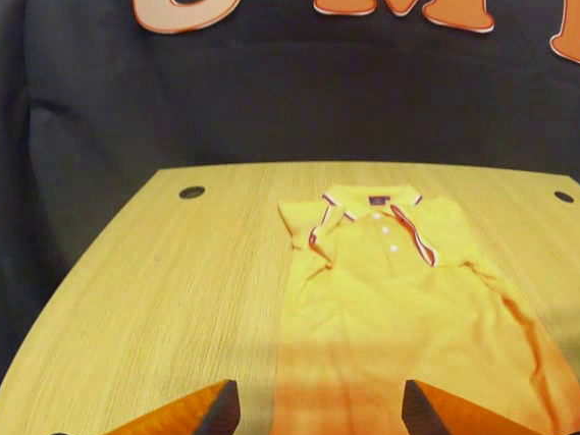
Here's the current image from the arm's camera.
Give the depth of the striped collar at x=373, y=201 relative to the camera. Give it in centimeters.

Depth: 58.2cm.

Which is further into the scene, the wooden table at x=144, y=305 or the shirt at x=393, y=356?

That's the wooden table.

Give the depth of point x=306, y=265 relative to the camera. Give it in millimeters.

429mm or so.

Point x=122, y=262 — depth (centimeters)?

That's 46.7cm.

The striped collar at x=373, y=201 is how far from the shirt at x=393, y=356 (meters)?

The distance is about 0.354m.

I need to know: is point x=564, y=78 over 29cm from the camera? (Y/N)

Y

